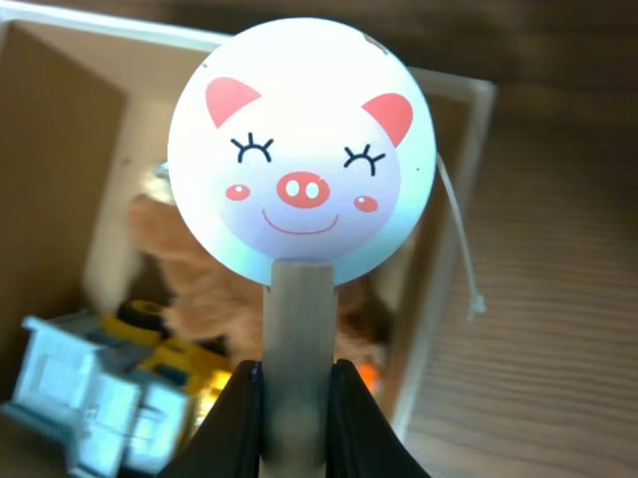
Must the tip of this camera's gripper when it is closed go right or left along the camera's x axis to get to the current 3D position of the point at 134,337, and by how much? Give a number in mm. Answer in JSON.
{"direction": "left", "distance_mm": 84}

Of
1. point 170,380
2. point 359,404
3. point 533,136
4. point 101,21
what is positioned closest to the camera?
point 359,404

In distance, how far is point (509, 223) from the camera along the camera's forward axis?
0.220 m

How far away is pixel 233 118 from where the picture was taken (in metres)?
0.078

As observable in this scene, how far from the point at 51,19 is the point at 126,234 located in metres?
0.126

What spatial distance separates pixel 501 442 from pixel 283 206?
19.9cm

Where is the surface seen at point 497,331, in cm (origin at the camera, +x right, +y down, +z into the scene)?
(8.8, 4.6, 21.9)

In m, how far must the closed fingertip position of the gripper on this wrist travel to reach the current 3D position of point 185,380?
0.104

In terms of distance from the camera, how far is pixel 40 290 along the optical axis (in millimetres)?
210

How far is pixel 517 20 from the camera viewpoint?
0.730ft

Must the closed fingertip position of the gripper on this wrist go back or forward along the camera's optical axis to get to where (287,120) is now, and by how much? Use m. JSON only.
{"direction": "back", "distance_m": 0.017}

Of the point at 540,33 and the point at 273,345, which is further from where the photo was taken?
the point at 540,33

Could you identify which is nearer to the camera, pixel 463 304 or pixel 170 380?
pixel 170 380

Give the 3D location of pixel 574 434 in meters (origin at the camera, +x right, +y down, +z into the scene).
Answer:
(0.122, 0.094, 0.213)

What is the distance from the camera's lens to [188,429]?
0.175 m

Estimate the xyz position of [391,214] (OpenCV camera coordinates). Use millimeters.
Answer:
(13, -5, 82)

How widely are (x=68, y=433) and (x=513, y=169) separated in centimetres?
24.0

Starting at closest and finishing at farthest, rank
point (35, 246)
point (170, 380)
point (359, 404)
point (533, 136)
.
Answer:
point (359, 404) < point (170, 380) < point (35, 246) < point (533, 136)

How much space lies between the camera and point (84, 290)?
9.78 inches

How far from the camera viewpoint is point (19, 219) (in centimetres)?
18.3

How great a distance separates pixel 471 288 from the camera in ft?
0.727

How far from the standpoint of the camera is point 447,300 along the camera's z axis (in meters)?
0.223

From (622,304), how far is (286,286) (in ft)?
0.659

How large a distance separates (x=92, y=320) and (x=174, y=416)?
0.079 m

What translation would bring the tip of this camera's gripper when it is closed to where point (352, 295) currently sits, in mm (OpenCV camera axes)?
(19, -13, 72)

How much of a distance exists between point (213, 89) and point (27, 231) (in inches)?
6.42

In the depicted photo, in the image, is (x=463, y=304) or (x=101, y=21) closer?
(x=101, y=21)
